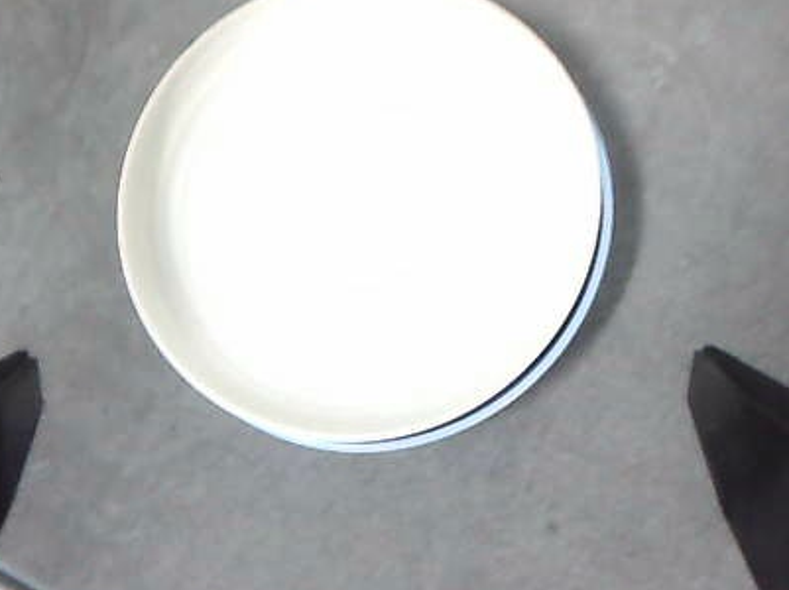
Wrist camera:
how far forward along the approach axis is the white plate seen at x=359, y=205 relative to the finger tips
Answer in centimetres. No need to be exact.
Measured along the approach axis, the fingertips are short of the white plate seen at x=359, y=205 by 26 centimetres.
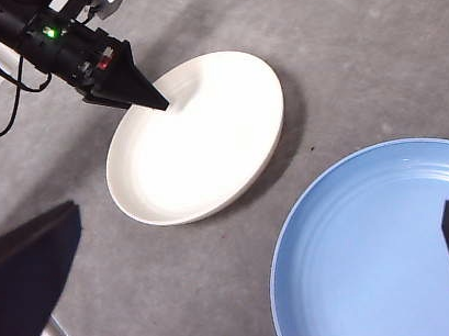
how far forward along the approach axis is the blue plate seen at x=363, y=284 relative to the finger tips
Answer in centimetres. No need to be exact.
Measured along the approach axis, the fingertips are short of the blue plate seen at x=363, y=284 by 17 centimetres.
